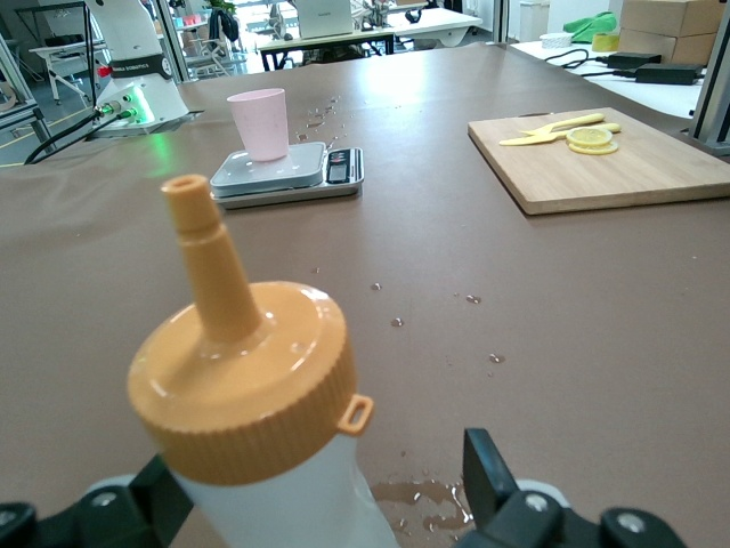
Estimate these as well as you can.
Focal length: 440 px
At what distance from the camera does the small puddle at [416, 497] appear?
A) 9.1 inches B) 6.3 inches
A) 9.1 inches
Can you tell how far the spot at [686, 80] is from the camera?
A) 68.1 inches B) 16.5 inches C) 33.6 inches D) 138.3 inches
C) 33.6 inches
What distance separates the spot at [507, 35] from the camera?
A) 64.3 inches B) 20.1 inches C) 11.2 inches D) 36.0 inches
A) 64.3 inches
Tell me whether the spot at [302, 218] is closer to the camera than the spot at [97, 121].
A) Yes B) No
A) Yes
Estimate depth: the spot at [418, 74].
A) 49.2 inches B) 86.1 inches C) 150.6 inches
A) 49.2 inches
how far away is the spot at [479, 200] from the camera in this shot
A) 38.1 inches B) 70.9 inches C) 20.5 inches
C) 20.5 inches
What is the distance between the camera and the spot at [100, 136]?
A) 68.1 inches B) 40.1 inches
B) 40.1 inches
